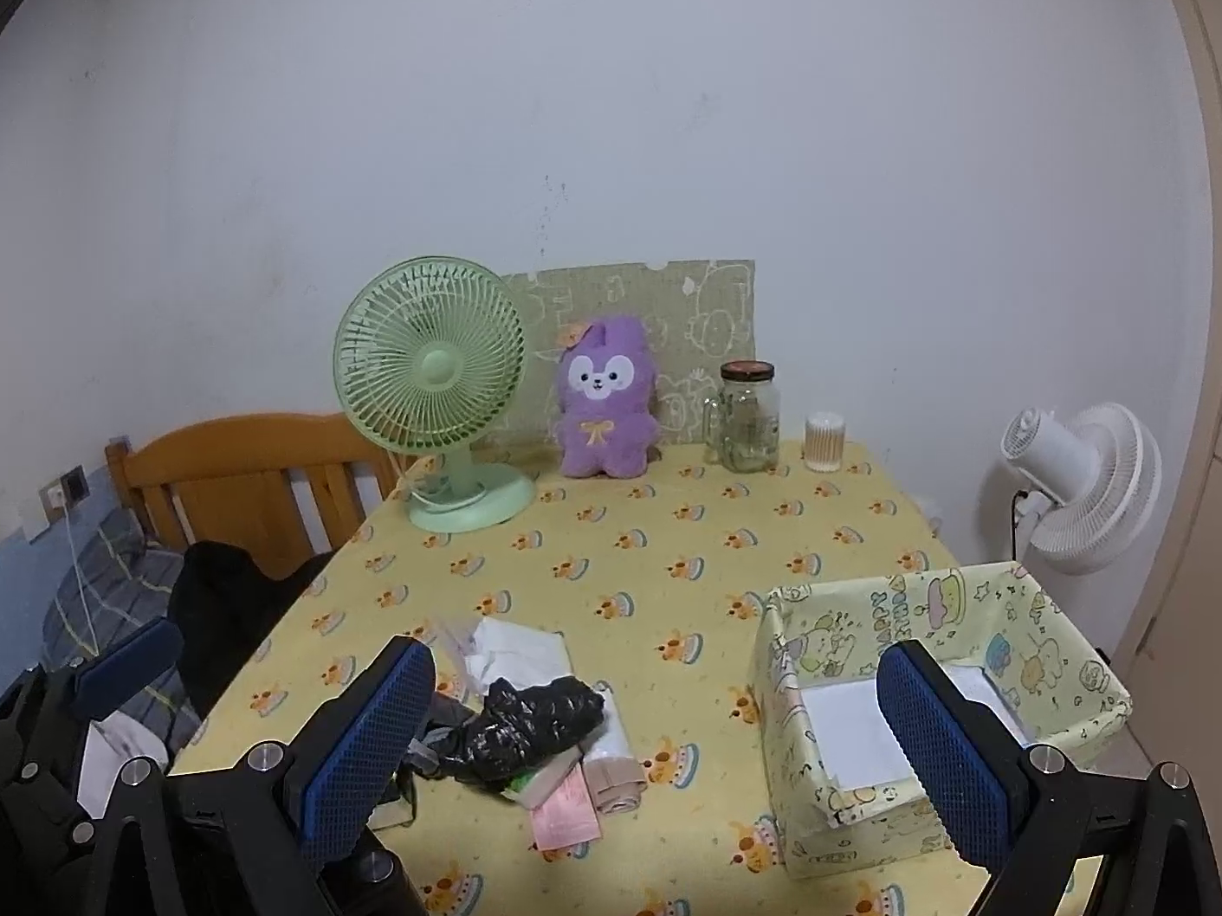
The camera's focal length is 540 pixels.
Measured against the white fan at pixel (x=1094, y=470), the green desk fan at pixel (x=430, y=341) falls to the left in the image.
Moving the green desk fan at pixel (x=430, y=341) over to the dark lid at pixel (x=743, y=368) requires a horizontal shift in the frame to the right.
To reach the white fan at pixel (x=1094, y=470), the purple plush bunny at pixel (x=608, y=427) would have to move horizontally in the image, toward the right.
